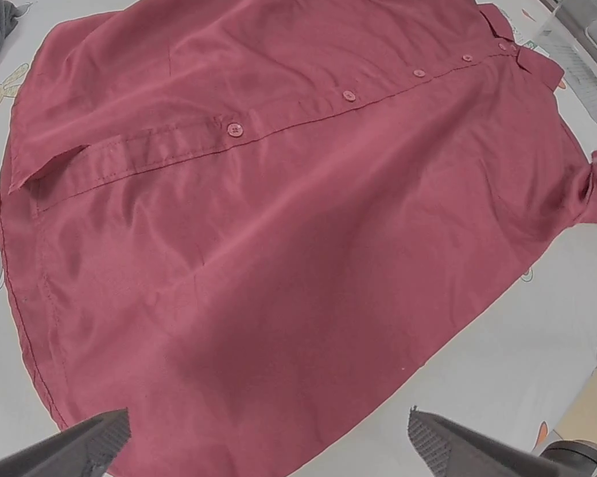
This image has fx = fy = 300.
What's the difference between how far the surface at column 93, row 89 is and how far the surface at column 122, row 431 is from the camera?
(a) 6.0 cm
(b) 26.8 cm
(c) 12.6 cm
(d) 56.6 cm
(c) 12.6 cm
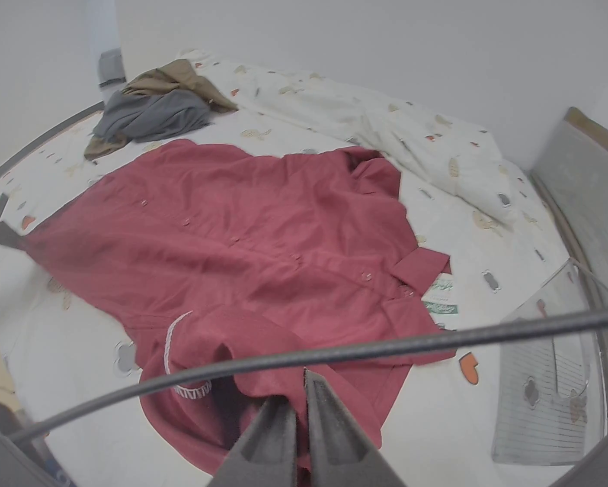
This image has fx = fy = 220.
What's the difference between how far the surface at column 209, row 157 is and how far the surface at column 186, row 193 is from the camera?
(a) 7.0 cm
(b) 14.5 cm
(a) 7.0 cm
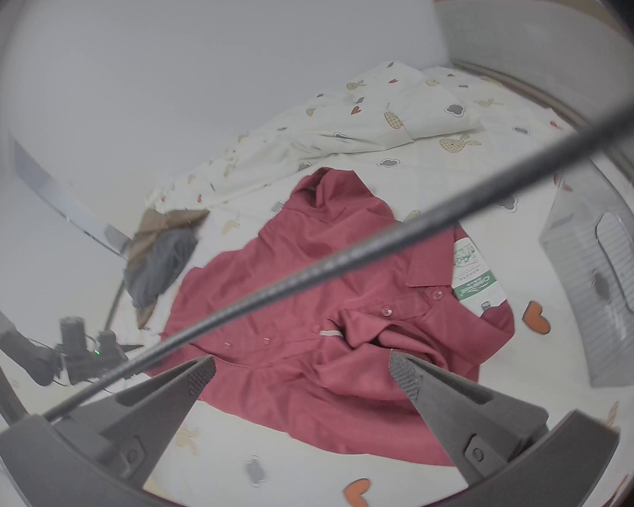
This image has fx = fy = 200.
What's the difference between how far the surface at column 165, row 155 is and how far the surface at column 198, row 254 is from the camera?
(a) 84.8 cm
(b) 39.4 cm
(b) 39.4 cm
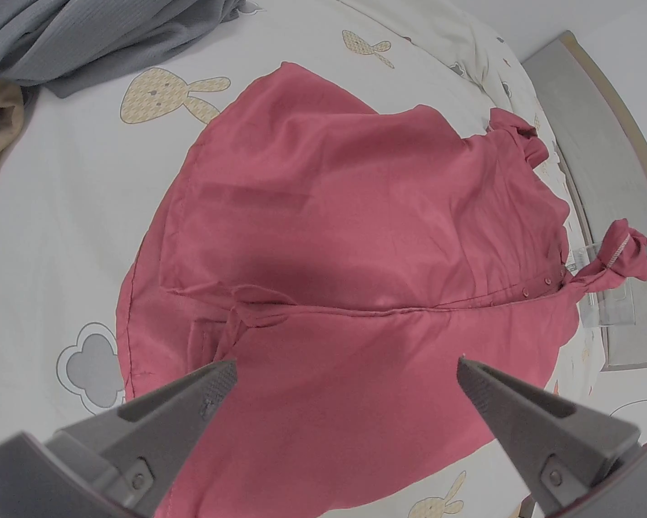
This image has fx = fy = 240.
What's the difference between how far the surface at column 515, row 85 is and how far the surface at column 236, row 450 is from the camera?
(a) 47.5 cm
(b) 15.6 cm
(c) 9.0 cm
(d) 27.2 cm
(d) 27.2 cm
